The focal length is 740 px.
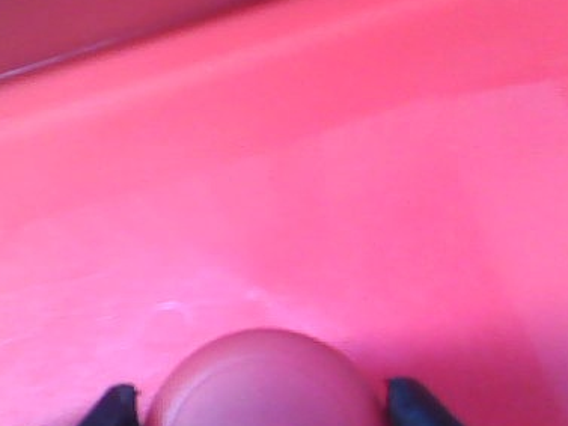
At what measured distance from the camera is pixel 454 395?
0.21 meters

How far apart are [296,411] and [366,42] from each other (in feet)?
0.58

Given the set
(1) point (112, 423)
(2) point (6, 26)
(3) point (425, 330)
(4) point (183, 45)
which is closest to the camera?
(1) point (112, 423)

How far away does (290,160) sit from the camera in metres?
0.24

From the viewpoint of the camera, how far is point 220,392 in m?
0.11

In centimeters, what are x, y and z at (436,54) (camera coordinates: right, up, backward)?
(5.1, 5.3, -25.3)

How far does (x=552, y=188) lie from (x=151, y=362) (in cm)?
13.3

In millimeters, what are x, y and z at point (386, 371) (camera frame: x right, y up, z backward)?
(30, -46, -214)

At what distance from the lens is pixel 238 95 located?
0.828 ft

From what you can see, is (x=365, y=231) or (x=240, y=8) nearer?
(x=365, y=231)

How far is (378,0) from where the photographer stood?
0.859ft

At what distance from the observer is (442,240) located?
0.23 meters

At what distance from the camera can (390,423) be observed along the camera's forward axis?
0.10 meters

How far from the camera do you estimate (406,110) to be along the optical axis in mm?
246

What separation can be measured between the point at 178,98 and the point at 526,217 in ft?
0.39

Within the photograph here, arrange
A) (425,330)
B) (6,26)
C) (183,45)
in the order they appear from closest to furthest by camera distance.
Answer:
(425,330)
(6,26)
(183,45)

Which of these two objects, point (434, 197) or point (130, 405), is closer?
point (130, 405)

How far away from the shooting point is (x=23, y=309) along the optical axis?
22.9cm

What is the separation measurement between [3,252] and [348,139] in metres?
0.12

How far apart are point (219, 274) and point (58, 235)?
0.06 m

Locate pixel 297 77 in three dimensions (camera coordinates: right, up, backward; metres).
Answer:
(0.005, 0.046, -0.253)

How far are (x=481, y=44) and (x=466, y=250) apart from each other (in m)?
0.07

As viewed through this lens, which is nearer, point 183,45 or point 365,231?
point 365,231
